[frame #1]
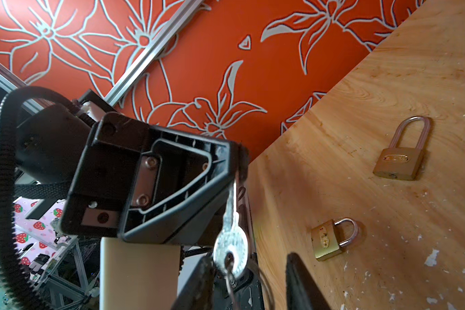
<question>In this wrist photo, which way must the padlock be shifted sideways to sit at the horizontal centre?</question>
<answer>left</answer>
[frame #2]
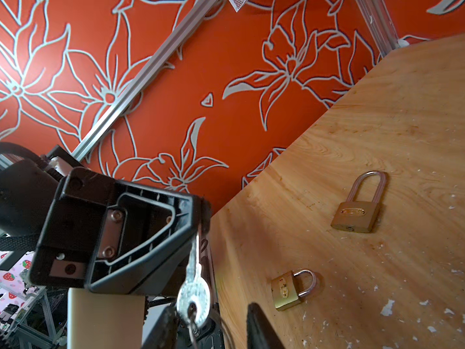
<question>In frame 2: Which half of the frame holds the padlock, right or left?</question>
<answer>right</answer>
